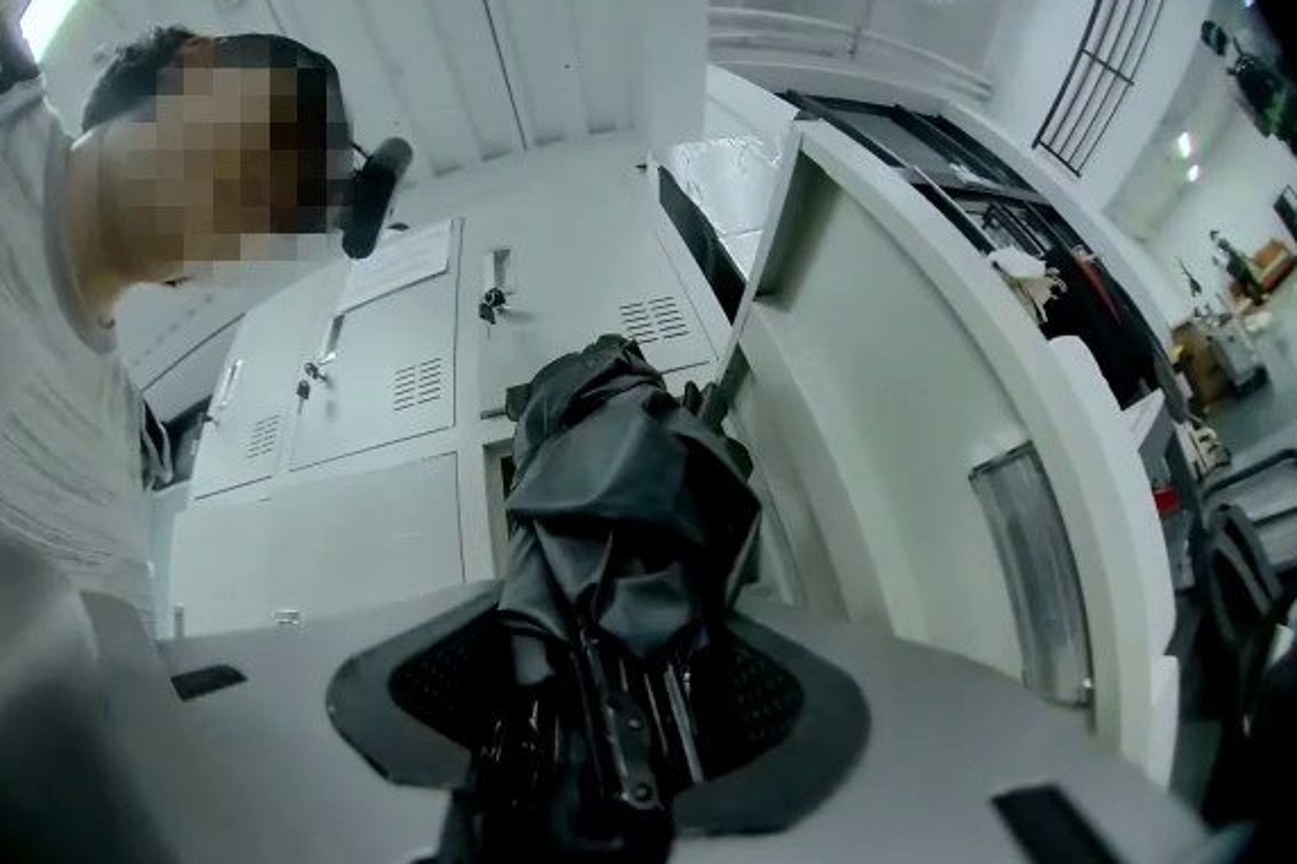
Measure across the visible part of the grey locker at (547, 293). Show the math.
Actual span ≈ 28.3 cm
Edge pixels: (461, 314), (670, 265)
Span in pixels = √((670 − 461)² + (314 − 265)²) = 215 px
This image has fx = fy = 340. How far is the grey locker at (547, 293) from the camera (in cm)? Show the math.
Distance from the camera = focal length × actual span / span in pixels = 340 × 28.3 / 215 = 44.8 cm
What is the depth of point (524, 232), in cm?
48.7
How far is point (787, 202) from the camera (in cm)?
14.5
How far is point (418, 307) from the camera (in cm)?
44.8
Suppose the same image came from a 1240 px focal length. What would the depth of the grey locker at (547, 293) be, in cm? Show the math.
Distance from the camera = focal length × actual span / span in pixels = 1240 × 28.3 / 215 = 163.2 cm
